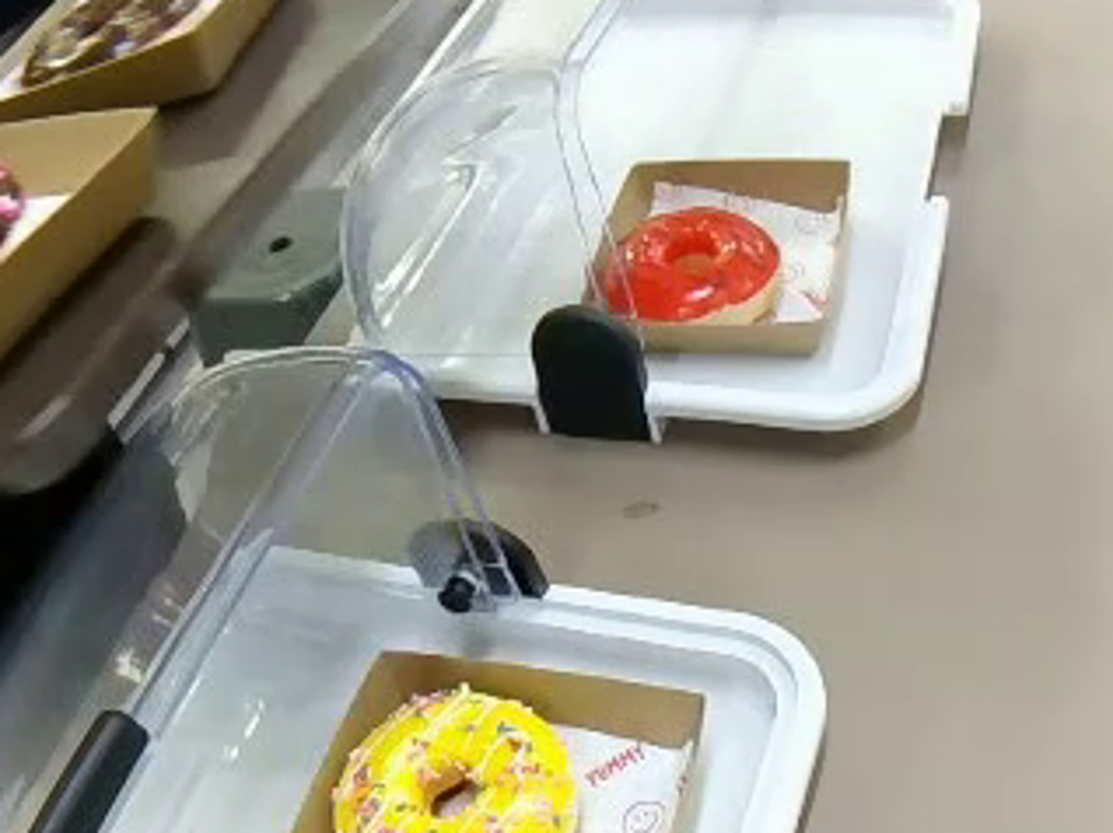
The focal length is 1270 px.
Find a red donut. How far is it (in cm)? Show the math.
Pixel: (705, 260)
Edge pixels: (624, 264), (778, 264)
Span in the image = 778 − 624 = 154 px
Actual span ≈ 8.0 cm
Depth = focal length × actual span / span in the image = 1270 × 8.0 / 154 = 66.0 cm
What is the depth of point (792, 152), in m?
0.739
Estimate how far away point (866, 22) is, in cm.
83.4
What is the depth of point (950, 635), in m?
0.517
